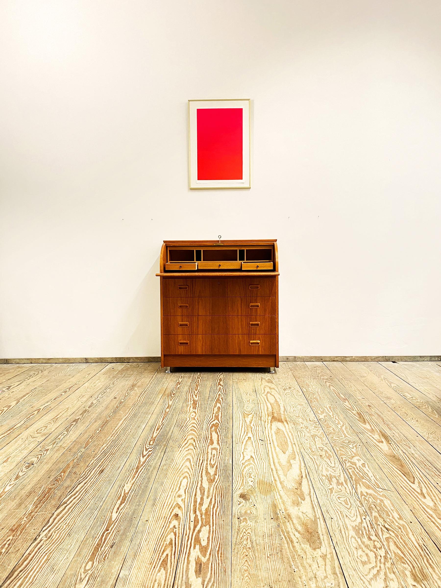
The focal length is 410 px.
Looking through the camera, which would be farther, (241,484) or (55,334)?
(55,334)

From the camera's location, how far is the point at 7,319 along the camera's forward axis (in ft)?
11.3

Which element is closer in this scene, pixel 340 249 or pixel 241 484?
pixel 241 484

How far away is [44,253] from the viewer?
3393 millimetres

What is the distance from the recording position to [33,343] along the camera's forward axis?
3.44 m

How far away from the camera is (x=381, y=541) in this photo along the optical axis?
1.21 meters

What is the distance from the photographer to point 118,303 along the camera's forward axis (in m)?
3.40

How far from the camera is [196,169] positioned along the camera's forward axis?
10.8ft

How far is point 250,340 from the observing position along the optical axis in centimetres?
302

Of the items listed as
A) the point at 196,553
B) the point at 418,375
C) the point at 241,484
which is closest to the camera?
the point at 196,553

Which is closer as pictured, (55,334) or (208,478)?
(208,478)

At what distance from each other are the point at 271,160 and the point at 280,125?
0.91 feet

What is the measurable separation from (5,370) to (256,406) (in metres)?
2.07

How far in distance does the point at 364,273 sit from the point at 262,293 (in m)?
0.94

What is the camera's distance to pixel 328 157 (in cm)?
329

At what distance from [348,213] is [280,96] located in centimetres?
106

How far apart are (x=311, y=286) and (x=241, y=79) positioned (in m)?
1.73

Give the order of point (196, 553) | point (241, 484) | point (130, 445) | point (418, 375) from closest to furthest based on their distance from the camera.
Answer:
point (196, 553), point (241, 484), point (130, 445), point (418, 375)

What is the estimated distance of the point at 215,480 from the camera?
1.56 m

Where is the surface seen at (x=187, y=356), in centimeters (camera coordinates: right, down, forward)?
(-25, 46, 308)

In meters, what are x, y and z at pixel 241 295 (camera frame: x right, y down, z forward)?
(0.15, 0.01, 3.02)

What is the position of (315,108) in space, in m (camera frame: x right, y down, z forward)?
(0.75, -1.46, 3.25)

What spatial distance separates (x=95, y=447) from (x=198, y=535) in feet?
2.60
